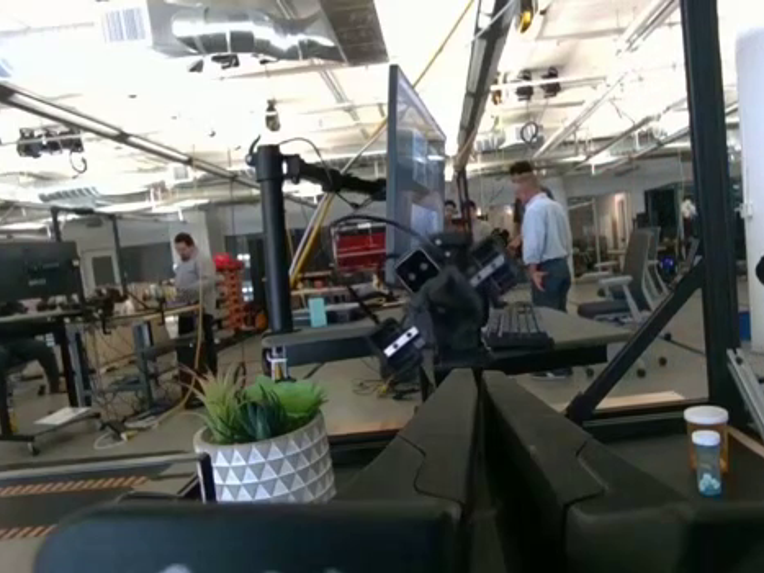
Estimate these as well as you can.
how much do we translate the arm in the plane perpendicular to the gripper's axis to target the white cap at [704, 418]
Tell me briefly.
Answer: That's 9.4 inches right and 8.2 inches down.
